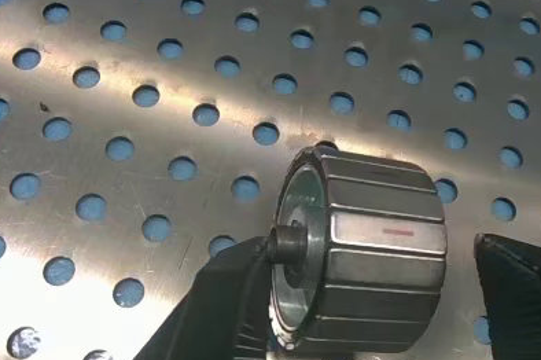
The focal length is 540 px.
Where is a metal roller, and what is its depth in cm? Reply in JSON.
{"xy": [357, 243], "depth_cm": 10.6}
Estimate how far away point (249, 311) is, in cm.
7.6
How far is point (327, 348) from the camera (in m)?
0.116
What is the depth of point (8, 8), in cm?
16.2
